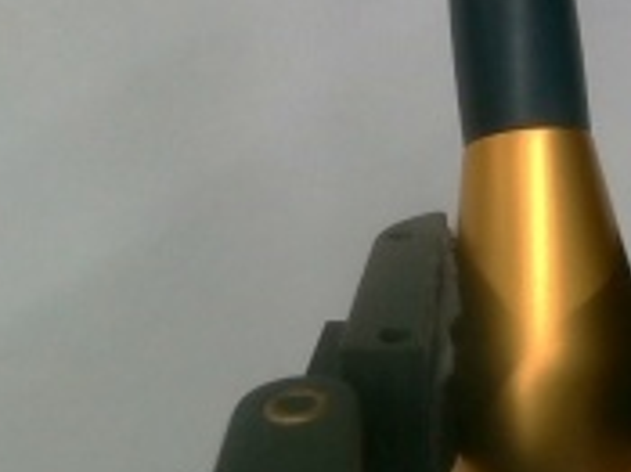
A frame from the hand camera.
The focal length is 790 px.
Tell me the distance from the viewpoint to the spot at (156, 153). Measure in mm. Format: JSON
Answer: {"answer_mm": 179}
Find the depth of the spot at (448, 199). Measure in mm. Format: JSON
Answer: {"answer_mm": 173}
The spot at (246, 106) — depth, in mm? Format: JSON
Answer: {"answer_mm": 182}
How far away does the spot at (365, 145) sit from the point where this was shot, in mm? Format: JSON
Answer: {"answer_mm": 178}
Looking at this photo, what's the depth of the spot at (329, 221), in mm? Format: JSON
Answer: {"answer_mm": 173}
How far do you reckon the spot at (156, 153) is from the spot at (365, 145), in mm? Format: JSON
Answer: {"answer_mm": 45}
